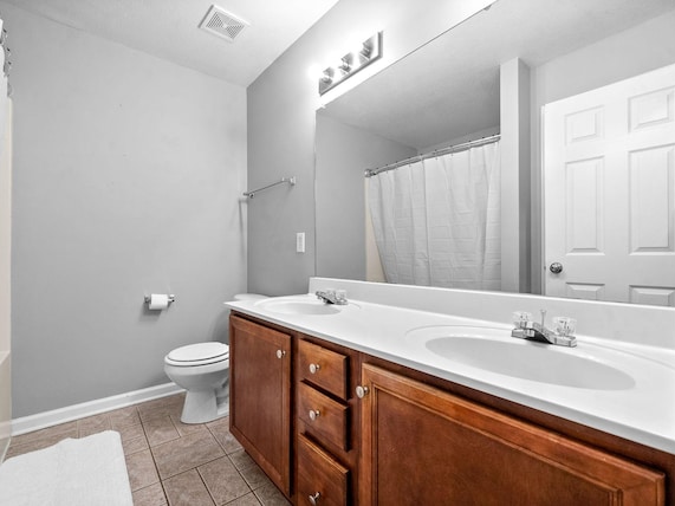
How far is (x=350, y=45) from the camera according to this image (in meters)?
1.74

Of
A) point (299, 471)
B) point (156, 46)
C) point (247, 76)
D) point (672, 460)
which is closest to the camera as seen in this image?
point (672, 460)

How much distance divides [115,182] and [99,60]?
776 millimetres

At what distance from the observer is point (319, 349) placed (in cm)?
103

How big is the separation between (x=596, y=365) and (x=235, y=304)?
1.32 m

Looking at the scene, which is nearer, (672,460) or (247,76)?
(672,460)

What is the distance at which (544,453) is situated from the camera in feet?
1.85

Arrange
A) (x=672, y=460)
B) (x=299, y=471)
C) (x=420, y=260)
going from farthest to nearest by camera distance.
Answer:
(x=420, y=260)
(x=299, y=471)
(x=672, y=460)

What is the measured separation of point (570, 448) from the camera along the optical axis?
537 millimetres

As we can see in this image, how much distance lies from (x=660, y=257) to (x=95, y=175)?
265cm

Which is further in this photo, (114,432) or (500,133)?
(114,432)

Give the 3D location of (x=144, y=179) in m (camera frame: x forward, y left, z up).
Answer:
(2.14, 1.33, 0.51)

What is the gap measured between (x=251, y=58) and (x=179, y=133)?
743 millimetres

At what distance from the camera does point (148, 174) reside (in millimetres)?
2146

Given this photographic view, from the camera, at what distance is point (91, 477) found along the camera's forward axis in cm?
135

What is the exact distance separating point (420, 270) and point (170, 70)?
88.4 inches

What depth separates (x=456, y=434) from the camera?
0.68 metres

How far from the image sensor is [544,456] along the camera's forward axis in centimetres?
56

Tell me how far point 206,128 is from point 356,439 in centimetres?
236

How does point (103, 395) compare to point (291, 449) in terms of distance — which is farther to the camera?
point (103, 395)

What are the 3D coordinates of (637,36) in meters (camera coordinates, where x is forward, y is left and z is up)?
(0.88, -0.78, 0.57)

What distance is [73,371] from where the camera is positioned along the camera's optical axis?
1.88m

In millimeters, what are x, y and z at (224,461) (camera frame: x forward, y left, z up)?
(1516, 552, -1008)
